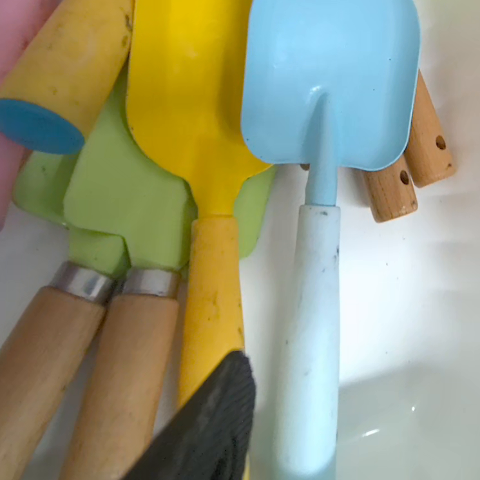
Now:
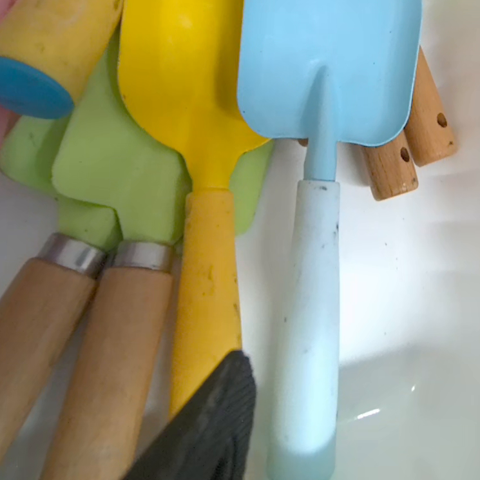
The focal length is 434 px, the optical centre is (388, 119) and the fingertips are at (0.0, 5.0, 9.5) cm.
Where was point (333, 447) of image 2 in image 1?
[333, 468]
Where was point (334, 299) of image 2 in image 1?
[334, 321]
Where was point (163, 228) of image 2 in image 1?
[170, 255]
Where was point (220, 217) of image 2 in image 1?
[225, 243]
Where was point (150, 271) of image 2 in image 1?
[157, 298]
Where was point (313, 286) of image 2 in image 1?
[314, 309]
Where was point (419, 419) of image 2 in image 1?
[419, 437]
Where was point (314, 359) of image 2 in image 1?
[314, 380]
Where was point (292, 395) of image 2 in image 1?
[293, 416]
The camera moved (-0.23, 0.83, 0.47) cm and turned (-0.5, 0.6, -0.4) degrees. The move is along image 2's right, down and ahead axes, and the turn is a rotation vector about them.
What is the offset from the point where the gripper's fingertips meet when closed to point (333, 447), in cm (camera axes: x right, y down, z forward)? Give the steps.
Match in image 1: (333, 468)
Lens distortion: small, but non-square pixels can throw off triangulation
Depth: about 14.4 cm
Right of the camera: about -1.8 cm
Down from the camera: about 10.2 cm
Offset = (right, down, depth) - fingertips = (-1.8, 10.2, 14.4) - (0.0, 5.0, 9.5) = (-1.8, 5.2, 4.9) cm
Between the fingers? no
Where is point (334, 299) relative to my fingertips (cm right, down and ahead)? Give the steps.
Match in image 1: (334, 321)
Lens distortion: small, but non-square pixels can throw off triangulation
Depth: about 15.3 cm
Right of the camera: about -1.9 cm
Down from the camera: about 5.9 cm
Offset = (right, down, depth) - fingertips = (-1.9, 5.9, 15.3) - (0.0, 5.0, 9.5) = (-1.9, 0.9, 5.8) cm
Between the fingers? no
